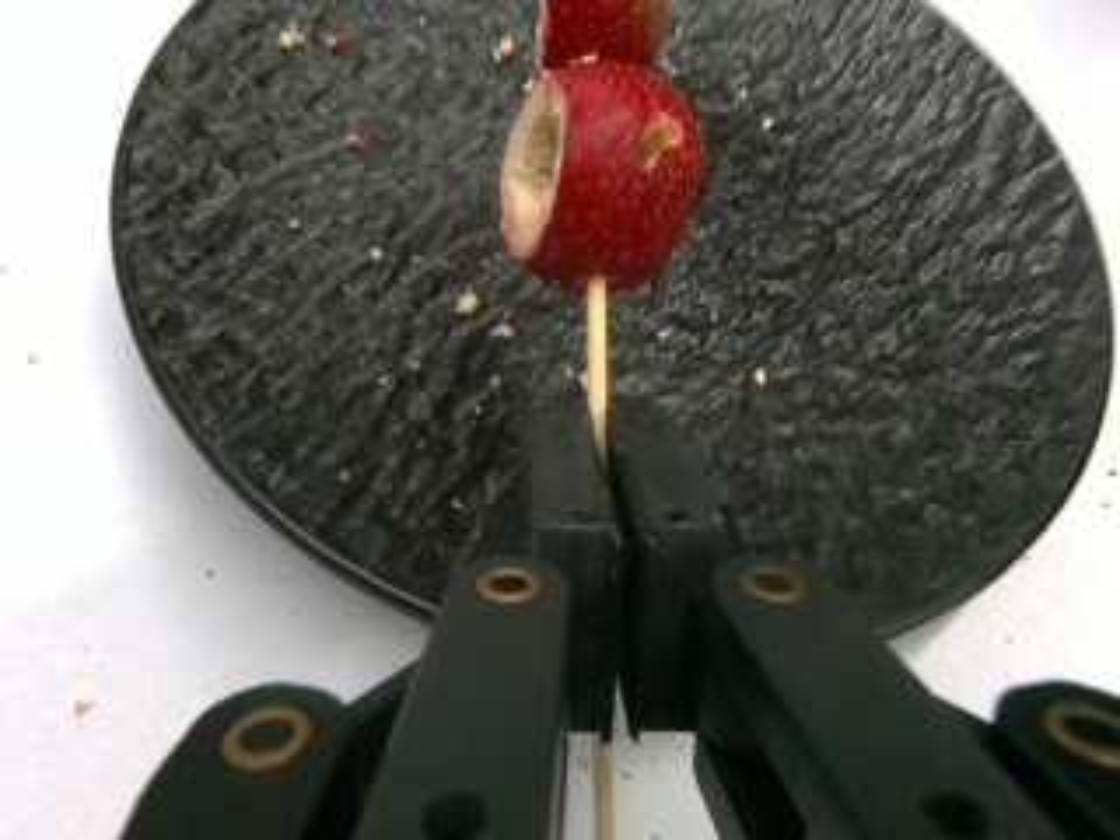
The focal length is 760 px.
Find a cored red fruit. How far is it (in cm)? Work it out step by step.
Position in the image: (603, 159)
Opposite edges: (602, 64), (602, 278)
Apparent size = 278 − 64 = 214 px
Physical size ≈ 2.5 cm
Depth = focal length × physical size ÷ apparent size = 760 × 2.5 ÷ 214 = 8.9 cm
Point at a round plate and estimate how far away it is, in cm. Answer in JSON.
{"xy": [866, 334], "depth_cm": 16.2}
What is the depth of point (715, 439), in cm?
14.7
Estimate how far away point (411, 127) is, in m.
0.174
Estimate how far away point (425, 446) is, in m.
0.136
